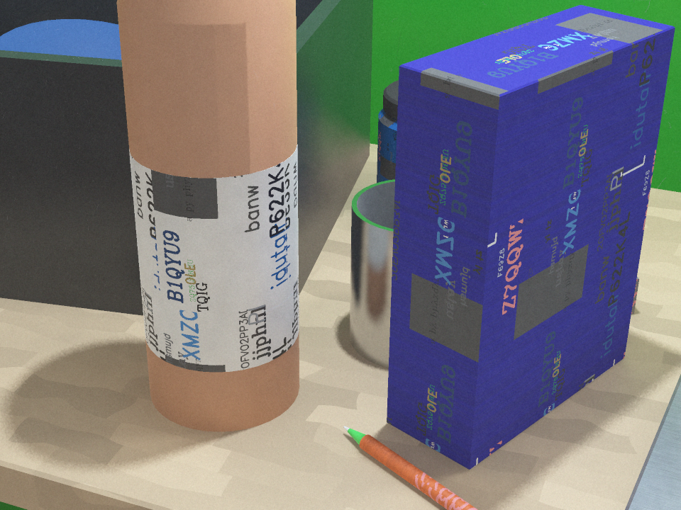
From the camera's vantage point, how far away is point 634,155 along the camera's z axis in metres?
0.610

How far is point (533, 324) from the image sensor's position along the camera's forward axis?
0.592 meters

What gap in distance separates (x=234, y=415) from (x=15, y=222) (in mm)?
213

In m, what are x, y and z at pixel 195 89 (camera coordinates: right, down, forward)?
(-0.069, -0.079, 0.530)

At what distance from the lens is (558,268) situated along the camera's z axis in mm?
591

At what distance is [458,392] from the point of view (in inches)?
22.87

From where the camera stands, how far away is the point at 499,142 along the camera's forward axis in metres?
0.509

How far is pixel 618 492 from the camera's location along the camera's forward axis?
0.581 metres

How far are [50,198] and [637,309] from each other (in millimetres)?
391

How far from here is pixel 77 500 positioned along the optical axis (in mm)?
588

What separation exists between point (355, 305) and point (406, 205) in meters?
0.136

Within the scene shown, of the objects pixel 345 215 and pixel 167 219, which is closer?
pixel 167 219

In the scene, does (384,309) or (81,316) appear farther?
(81,316)

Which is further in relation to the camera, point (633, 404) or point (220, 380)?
point (633, 404)

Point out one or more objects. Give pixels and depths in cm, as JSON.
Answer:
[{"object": "box", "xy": [518, 222], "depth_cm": 54.5}]

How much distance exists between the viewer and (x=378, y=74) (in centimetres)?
120.3

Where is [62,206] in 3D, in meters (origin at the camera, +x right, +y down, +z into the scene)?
(-0.176, -0.031, 0.708)

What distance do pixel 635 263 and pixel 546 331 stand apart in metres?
0.089
